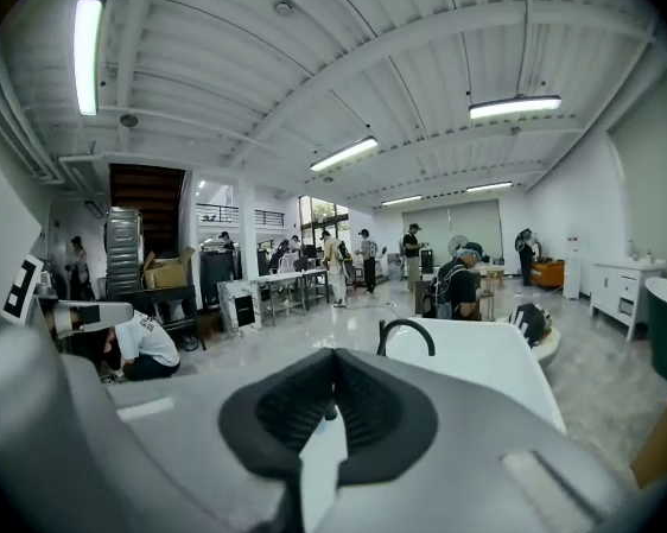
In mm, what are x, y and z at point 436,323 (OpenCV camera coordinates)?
(716, 402, 1129)

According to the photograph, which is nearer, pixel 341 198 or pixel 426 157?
pixel 426 157

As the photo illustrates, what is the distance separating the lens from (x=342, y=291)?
3.846 meters

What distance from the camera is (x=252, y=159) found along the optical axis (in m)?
2.797

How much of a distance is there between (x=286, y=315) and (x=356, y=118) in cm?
355.2

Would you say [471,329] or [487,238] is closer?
[471,329]

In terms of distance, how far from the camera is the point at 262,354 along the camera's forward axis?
1974 mm

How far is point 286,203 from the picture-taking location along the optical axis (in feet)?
18.869

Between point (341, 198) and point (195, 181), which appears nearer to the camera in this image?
point (195, 181)

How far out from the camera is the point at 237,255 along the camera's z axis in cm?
336.4

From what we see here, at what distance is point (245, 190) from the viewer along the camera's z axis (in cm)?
293.4

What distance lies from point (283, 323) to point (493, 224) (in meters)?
5.880

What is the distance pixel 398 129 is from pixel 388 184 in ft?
7.897

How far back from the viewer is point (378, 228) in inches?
223.81

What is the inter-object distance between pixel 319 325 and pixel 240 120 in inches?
127.46

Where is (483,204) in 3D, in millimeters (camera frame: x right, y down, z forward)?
(4235, -1711, 4014)

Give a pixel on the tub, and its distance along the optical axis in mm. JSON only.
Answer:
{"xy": [487, 355], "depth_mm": 869}

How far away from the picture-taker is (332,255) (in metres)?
3.747
